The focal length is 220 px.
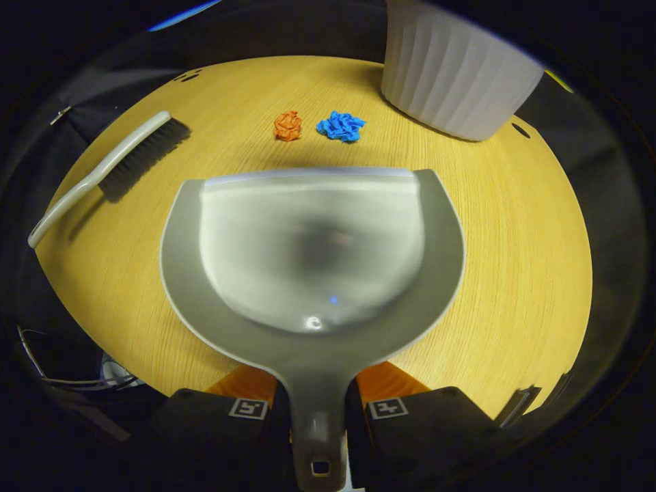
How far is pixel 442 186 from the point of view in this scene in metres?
0.147

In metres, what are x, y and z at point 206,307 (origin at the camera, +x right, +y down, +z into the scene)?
(-0.079, 0.045, 0.120)

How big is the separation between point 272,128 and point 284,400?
27.2cm

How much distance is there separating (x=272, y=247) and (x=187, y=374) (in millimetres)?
142

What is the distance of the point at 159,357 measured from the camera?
0.397ft

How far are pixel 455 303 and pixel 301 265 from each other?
12.9 centimetres

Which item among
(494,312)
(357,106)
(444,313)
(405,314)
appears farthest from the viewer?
(357,106)

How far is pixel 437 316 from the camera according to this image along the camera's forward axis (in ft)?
0.338

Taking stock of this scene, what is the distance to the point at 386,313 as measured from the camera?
0.461 ft

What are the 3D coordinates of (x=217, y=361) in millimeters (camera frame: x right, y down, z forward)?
(-82, 98, 128)

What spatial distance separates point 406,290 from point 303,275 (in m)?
0.075

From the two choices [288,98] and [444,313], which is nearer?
[444,313]

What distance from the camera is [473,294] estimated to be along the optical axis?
0.154m

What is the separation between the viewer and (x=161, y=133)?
16.3 centimetres

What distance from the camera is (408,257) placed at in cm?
15.7

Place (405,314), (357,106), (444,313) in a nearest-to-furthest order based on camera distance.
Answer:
(444,313) → (405,314) → (357,106)

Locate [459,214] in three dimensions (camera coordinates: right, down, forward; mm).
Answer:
(128, -35, 183)

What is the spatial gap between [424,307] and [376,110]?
27.4 cm

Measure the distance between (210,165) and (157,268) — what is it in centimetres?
12.7

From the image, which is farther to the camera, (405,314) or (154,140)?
(154,140)

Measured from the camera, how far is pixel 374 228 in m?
0.164

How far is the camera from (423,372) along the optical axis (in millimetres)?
132

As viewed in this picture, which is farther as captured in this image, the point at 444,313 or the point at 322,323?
the point at 322,323
